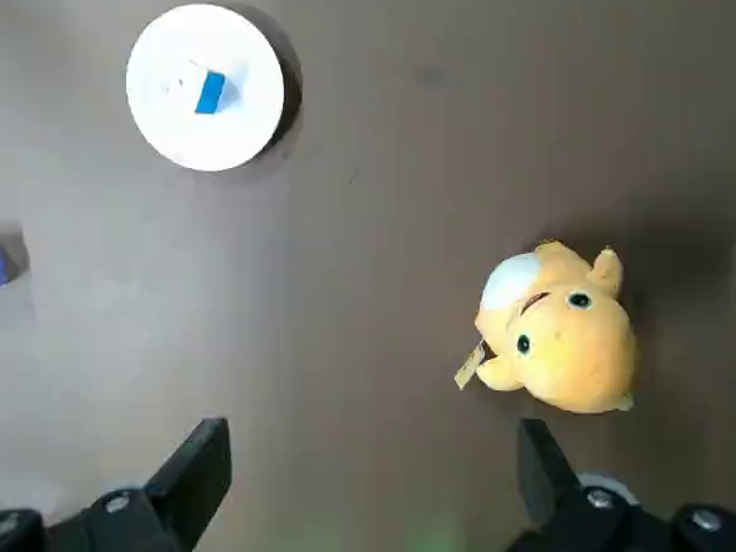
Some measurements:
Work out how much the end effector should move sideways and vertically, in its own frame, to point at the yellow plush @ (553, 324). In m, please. It's 0.130 m to the right and 0.034 m down in the gripper's frame.
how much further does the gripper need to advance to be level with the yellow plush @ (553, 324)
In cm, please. Approximately 24.6 cm.
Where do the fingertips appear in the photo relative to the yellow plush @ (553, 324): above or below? In the photo, the fingertips are below the yellow plush @ (553, 324).
